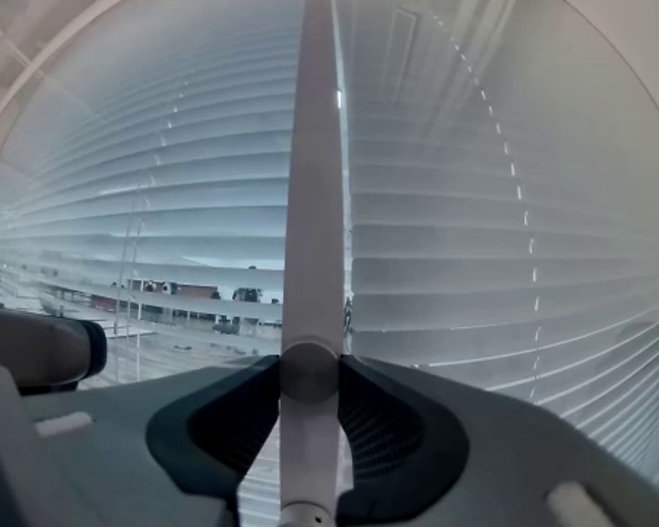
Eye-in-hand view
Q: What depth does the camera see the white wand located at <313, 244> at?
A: About 115 millimeters.
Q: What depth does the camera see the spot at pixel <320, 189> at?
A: About 117 millimeters.
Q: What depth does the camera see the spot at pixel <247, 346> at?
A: About 146 millimeters.
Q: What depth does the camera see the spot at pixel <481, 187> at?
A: About 157 millimeters.
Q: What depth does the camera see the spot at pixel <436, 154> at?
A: About 161 millimeters.
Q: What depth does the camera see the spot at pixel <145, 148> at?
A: About 170 millimeters.
